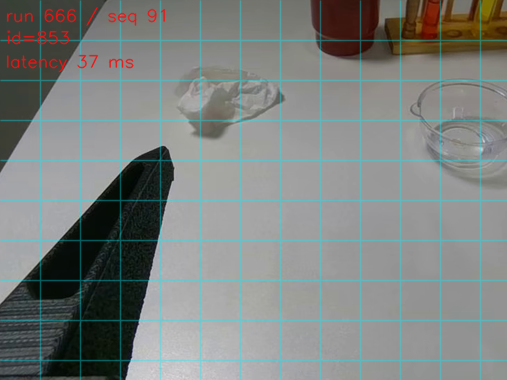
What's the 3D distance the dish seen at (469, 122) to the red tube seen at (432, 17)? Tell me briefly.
Best guess: 14.6 cm.
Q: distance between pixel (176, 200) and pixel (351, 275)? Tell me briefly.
16.1 cm or so.
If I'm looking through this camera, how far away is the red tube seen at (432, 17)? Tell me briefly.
Around 46.2 cm.
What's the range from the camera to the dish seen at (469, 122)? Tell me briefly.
The dish seen at (469, 122) sits about 39.1 cm away.
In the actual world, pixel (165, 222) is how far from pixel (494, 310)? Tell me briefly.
Straight line: 25.4 cm.
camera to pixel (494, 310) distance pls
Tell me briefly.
Depth: 27.7 cm.
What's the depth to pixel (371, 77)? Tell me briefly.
45.7 cm from the camera.
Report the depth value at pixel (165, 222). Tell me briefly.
37.4 cm or so.
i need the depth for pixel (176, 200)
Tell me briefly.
I'd estimate 38.8 cm.
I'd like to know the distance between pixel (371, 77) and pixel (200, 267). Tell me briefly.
Estimated: 26.6 cm.
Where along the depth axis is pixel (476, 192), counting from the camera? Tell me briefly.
Approximately 34.2 cm.
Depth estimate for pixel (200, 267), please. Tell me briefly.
Maybe 34.0 cm.
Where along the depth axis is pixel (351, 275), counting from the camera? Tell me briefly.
Estimated at 31.3 cm.
